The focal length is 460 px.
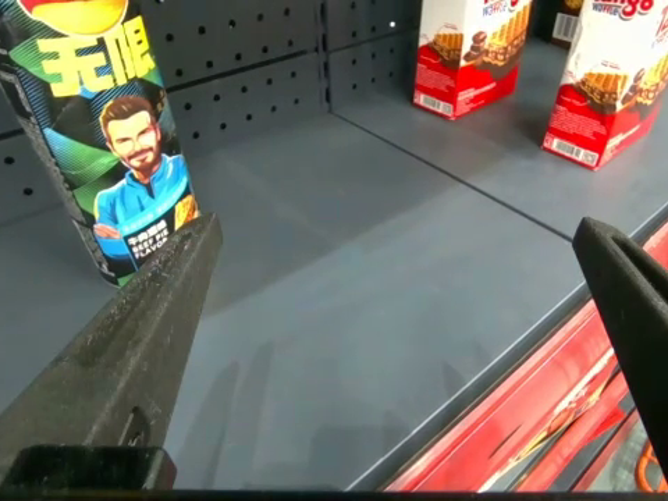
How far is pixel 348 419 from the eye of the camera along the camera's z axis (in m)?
0.188

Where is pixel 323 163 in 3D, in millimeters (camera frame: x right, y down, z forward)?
(-7, -64, 338)

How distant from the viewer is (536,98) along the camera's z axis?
0.411 meters

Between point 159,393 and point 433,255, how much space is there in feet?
0.643

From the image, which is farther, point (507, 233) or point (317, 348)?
point (507, 233)

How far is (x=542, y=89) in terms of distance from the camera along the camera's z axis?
1.386 feet

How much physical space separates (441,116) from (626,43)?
145 mm

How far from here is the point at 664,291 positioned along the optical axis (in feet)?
0.298

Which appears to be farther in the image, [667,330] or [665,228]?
[665,228]

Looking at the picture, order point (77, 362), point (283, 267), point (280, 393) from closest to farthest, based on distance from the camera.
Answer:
point (77, 362) → point (280, 393) → point (283, 267)

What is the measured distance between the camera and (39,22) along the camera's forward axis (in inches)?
6.64

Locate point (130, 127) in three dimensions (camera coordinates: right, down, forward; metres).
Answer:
(-0.089, -0.054, 0.205)

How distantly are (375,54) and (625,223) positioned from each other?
0.813ft

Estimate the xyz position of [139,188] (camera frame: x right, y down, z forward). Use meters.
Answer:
(-0.092, -0.029, 0.221)

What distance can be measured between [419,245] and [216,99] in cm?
19.0

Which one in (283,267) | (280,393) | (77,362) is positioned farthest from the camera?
(283,267)

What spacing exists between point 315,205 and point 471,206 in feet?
0.335

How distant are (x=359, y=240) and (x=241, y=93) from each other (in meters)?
0.157

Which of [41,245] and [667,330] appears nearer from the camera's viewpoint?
[667,330]

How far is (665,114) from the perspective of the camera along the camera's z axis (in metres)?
0.378

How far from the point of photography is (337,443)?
7.12 inches

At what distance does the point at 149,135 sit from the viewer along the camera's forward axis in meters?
0.213

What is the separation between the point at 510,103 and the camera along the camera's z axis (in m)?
0.404
